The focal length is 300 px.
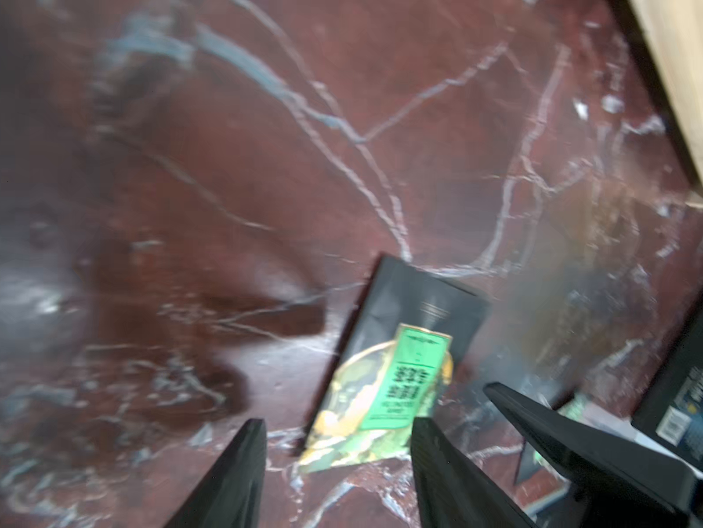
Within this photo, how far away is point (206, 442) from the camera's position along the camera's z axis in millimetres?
98

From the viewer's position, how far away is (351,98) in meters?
0.087

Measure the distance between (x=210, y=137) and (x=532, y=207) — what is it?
15.2cm

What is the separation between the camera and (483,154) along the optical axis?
4.89 inches

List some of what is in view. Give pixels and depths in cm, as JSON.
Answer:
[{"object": "green tea bag", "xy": [395, 379], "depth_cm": 13.4}]

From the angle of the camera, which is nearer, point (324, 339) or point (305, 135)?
point (305, 135)

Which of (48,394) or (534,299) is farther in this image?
(534,299)

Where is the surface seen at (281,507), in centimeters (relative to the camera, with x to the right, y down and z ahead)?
(-3.1, 10.0, 12.8)

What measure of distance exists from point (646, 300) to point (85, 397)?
441mm

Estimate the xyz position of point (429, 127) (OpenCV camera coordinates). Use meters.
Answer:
(0.027, -0.045, 0.105)

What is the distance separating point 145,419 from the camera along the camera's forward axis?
85mm

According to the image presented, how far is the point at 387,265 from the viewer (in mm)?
116

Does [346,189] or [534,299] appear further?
[534,299]

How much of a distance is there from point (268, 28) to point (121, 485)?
0.129 m

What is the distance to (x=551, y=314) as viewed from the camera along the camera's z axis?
0.208 m

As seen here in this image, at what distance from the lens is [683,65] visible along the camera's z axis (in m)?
0.138

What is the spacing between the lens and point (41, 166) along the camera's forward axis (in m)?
0.057

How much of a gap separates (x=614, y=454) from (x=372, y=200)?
0.158 metres
